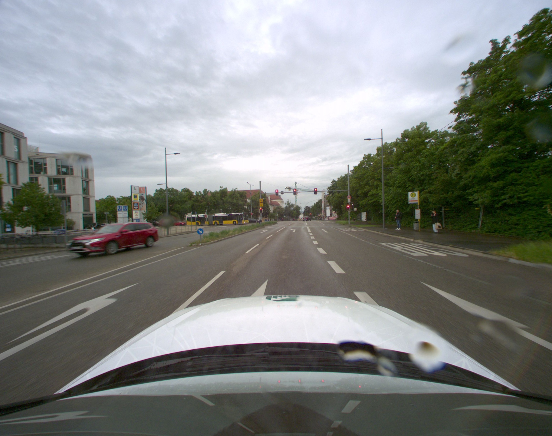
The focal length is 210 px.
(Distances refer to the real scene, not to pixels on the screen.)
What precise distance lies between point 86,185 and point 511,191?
70.9 m

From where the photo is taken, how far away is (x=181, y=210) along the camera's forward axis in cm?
7397

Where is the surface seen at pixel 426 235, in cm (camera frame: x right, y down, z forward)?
(958, 123, 1354)

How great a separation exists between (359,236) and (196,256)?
11996 mm

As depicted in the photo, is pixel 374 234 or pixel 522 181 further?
pixel 374 234

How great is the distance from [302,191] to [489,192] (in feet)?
81.2

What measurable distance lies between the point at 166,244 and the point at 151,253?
4.69 metres

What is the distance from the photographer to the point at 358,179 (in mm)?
36087

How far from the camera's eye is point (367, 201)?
102 ft

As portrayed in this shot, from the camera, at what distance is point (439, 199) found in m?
17.1

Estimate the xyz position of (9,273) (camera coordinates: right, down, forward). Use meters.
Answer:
(-9.75, 2.01, 7.43)

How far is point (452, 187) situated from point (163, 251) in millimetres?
20516

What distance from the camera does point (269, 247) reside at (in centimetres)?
1027

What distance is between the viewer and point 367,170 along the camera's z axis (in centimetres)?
3511

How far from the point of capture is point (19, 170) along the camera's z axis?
3242 centimetres

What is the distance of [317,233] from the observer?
18070 mm

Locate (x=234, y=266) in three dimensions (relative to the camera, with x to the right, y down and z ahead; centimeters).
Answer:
(-140, 149, 632)

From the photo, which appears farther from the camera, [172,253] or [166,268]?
[172,253]

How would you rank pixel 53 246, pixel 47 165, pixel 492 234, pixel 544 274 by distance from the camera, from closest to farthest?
pixel 544 274 < pixel 492 234 < pixel 53 246 < pixel 47 165

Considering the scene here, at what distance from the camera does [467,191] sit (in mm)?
14660

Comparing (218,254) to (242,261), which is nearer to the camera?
(242,261)

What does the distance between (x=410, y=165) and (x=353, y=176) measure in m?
14.9

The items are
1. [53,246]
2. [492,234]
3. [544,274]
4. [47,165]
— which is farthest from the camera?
[47,165]
